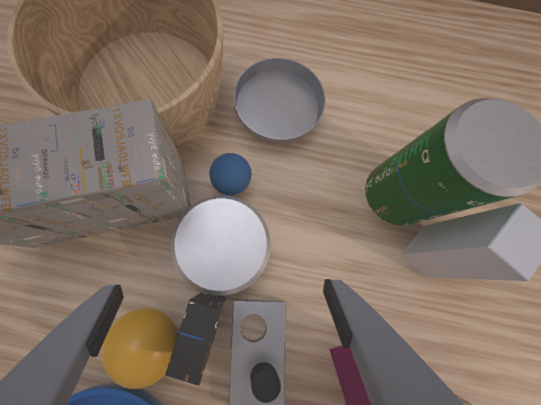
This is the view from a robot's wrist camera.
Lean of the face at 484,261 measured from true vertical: 0°
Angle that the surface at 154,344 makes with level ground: 38°
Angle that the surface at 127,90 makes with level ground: 0°
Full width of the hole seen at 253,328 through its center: 2 cm
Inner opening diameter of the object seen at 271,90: 9 cm
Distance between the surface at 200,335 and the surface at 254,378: 8 cm
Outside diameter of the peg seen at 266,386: 2 cm
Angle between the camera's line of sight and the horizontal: 75°
